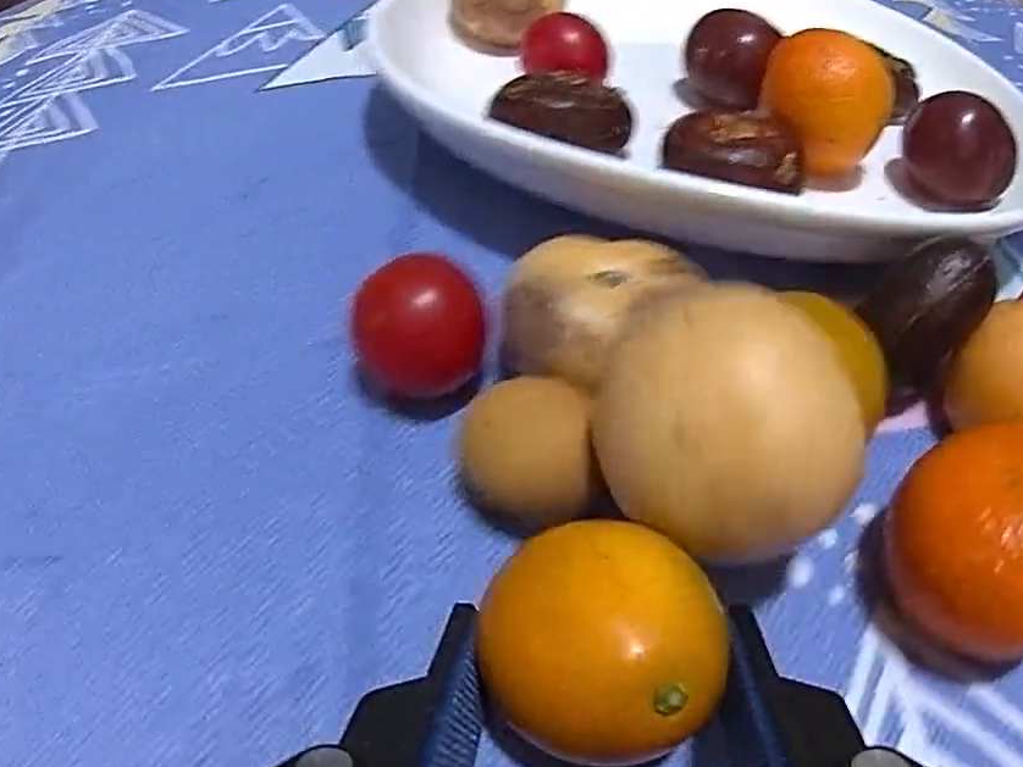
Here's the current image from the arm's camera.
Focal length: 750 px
In this picture, the dark fruit located at (960,148) is positioned, with respect to the orange located at (600,632), to the right.
Considering only the image's vertical axis, the way the dark fruit located at (960,148) lies from the orange located at (600,632) is up.
toward the orange located at (600,632), the camera-relative depth direction for the dark fruit located at (960,148): closer
